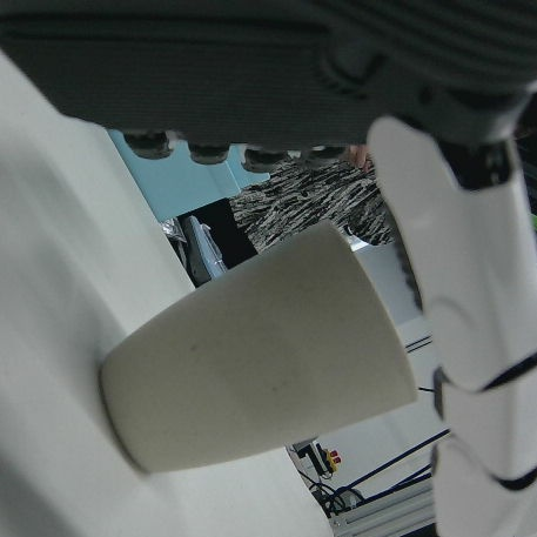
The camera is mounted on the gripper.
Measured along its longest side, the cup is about 4 inches.
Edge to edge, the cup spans 3 inches.
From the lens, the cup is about 7 inches away.
